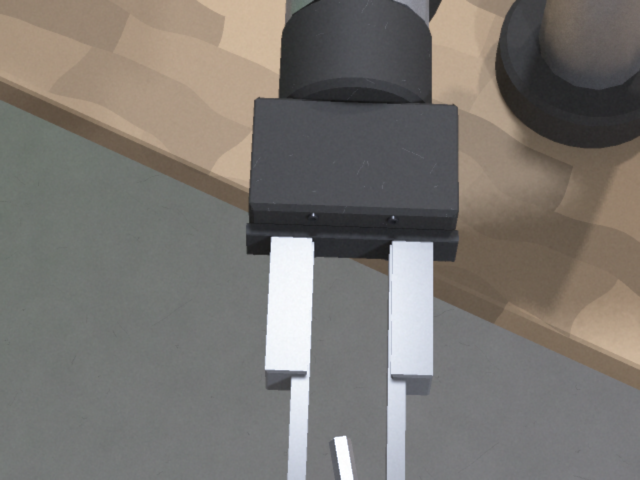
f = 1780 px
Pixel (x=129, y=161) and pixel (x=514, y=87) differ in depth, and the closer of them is pixel (x=514, y=87).
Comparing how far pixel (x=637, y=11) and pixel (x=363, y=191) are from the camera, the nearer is pixel (x=363, y=191).
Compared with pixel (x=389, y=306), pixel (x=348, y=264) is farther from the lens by 1009 millimetres.
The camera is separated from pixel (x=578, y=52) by 1055 millimetres.
